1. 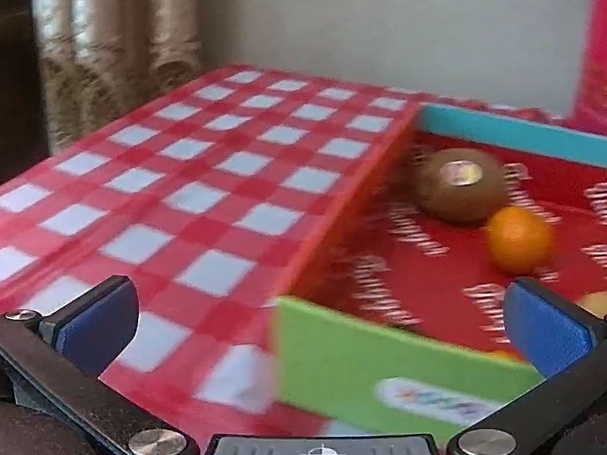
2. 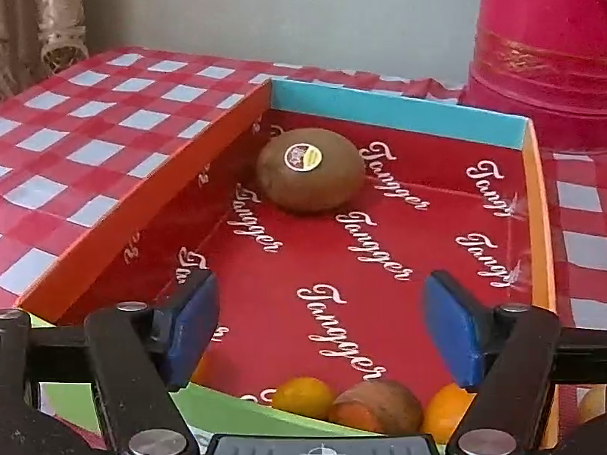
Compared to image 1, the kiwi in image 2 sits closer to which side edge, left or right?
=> left
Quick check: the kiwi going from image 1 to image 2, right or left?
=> left
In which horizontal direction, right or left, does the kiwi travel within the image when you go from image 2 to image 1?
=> right
